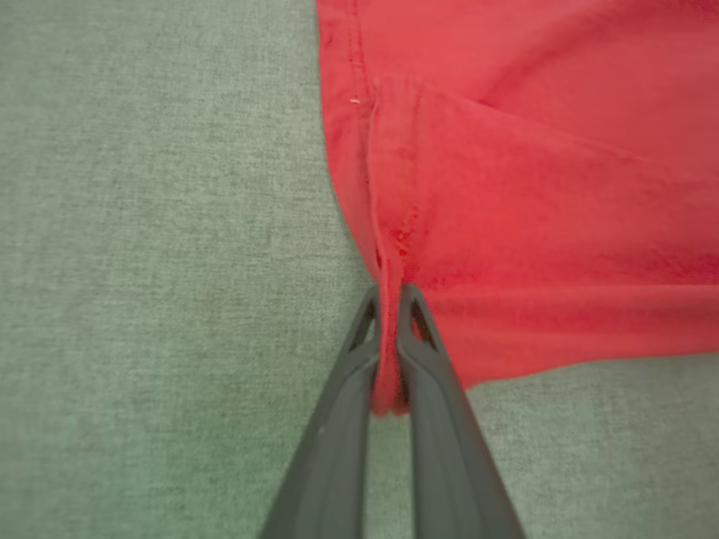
I want to know how far point (x=139, y=323) is from the camera. Report lengths in centimeters. A rough figure will do. Tell me briefly.
Answer:
The depth of point (x=139, y=323) is 10 cm.
What's the distance from my viewpoint to point (x=410, y=343)? Report lengths in centimeters. A rough figure will do. Tell me briefly.
Answer:
The scene depth at point (x=410, y=343) is 8 cm.
What's the camera depth reading for point (x=235, y=20)? Report lengths in centimeters. A rough figure will do. Tell me briefly.
Answer:
The range from the camera to point (x=235, y=20) is 14 cm.
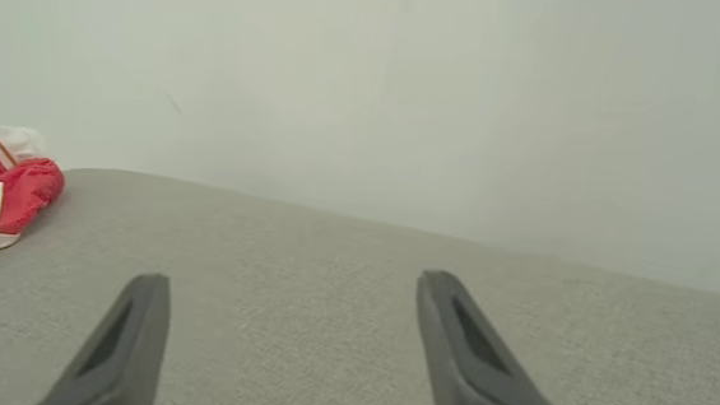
I want to know how far point (x=163, y=259) is from the camera. Report lengths in centimeters. A rough figure will do. Tell me briefly.
Answer:
The depth of point (x=163, y=259) is 38 cm.
What's the distance from my viewpoint to point (x=15, y=369)? Report lengths in centimeters. A rough figure will do. Tell me briefly.
Answer:
The scene depth at point (x=15, y=369) is 29 cm.
What's the camera depth reading for point (x=458, y=9)? Report lengths in centimeters. A rough figure will do. Tell me briefly.
Answer:
The range from the camera to point (x=458, y=9) is 48 cm.
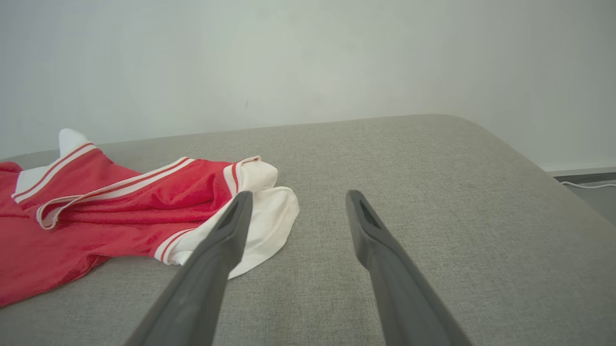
I want to know how far point (x=222, y=285) is from the camera. Report lengths in centimeters. A rough figure will do. Tell me briefly.
Answer:
The depth of point (x=222, y=285) is 8 cm.
What's the distance from my viewpoint to point (x=197, y=238)? Report lengths in centimeters. A rough figure will do. Tell me briefly.
Answer:
The scene depth at point (x=197, y=238) is 18 cm.
What's the camera depth reading for point (x=381, y=140)? Report lengths in centimeters. A rough figure will do. Tell me briefly.
Answer:
The range from the camera to point (x=381, y=140) is 34 cm.
